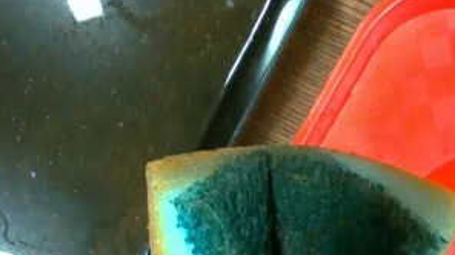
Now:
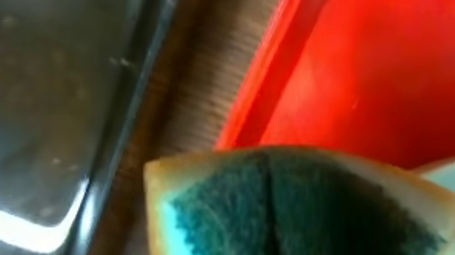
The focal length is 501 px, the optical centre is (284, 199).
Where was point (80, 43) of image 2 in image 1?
[166, 143]
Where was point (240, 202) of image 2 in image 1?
moved
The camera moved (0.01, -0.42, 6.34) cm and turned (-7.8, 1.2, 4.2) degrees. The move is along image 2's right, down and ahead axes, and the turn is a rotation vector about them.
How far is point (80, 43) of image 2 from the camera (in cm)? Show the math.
In image 1: (166, 143)
Lens distortion: small
Without the rotation = (166, 143) rotated by (7.8, -1.2, -4.2) degrees = (145, 82)
Disparity in x = 145 − 80 = 65 px
Pixels from centre = 145 − 284 = -139 px
Depth = (focal length × move right − pixels from centre × move ahead) / disparity = (501 × 0.01 − (-139) × 6.34) / 65 = (5.01 − (-881.26)) / 65 = 886.27 / 65 = 13.6 cm
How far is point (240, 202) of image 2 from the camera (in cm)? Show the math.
In image 1: it moved, so can't triangulate
Depth by eye ≈ 8.1 cm
